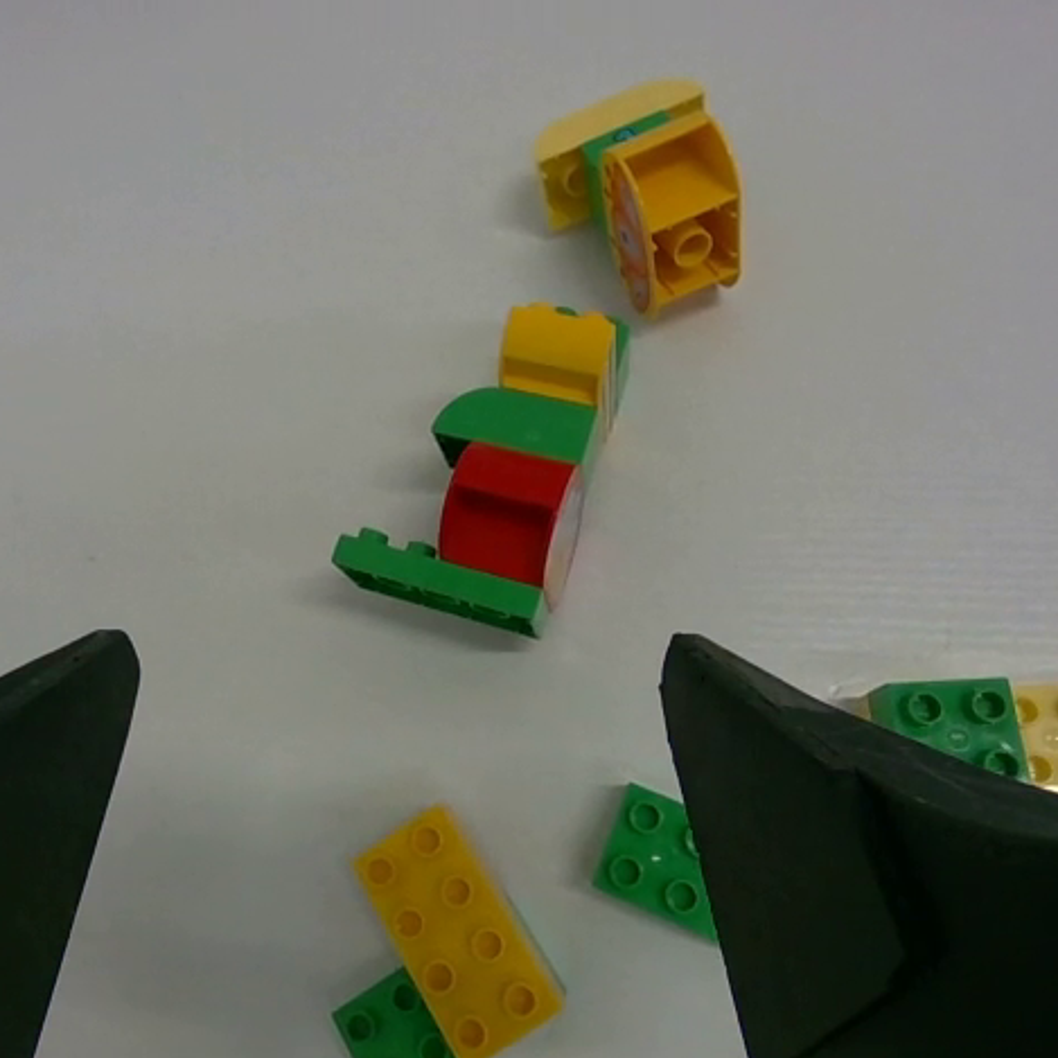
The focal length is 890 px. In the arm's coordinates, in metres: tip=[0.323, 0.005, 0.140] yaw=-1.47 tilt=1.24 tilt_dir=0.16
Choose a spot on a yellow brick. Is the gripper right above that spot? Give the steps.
Yellow brick: at (483, 980)
Spot straight below the gripper: (499, 756)
Error right in the picture ~ -0.003 m
Error up in the picture ~ -0.063 m
Picture right, in the arm's axes = (cos(yaw), sin(yaw)) = (cos(-1.47), sin(-1.47)) = (0.101, -0.995)
Picture up, in the arm's axes = (-sin(yaw), cos(yaw)) = (0.995, 0.101)
Move = error right * picture right + error up * picture up = -0.003 * (0.101, -0.995) + (-0.063) * (0.995, 0.101) = (-0.063, -0.003) m
Goal = tip + move = (0.323, 0.005) + (-0.063, -0.003) = (0.260, 0.002) m
Distance to move = sqrt((-0.063)**2 + (-0.003)**2) = 0.063 m
Lined up (within 0.02 m)? 0.063 >= 0.02, so no
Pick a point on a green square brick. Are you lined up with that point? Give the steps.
Green square brick: at (966, 720)
Spot straight below the gripper: (499, 756)
Error right in the picture ~ 0.130 m
Error up in the picture ~ 0.001 m
Picture right, in the arm's axes = (cos(yaw), sin(yaw)) = (cos(-1.47), sin(-1.47)) = (0.101, -0.995)
Picture up, in the arm's axes = (-sin(yaw), cos(yaw)) = (0.995, 0.101)
Move = error right * picture right + error up * picture up = 0.130 * (0.101, -0.995) + 0.001 * (0.995, 0.101) = (0.014, -0.129) m
Goal = tip + move = (0.323, 0.005) + (0.014, -0.129) = (0.337, -0.124) m
Distance to move = sqrt(0.014**2 + (-0.129)**2) = 0.130 m
Lined up (within 0.02 m)? 0.130 >= 0.02, so no
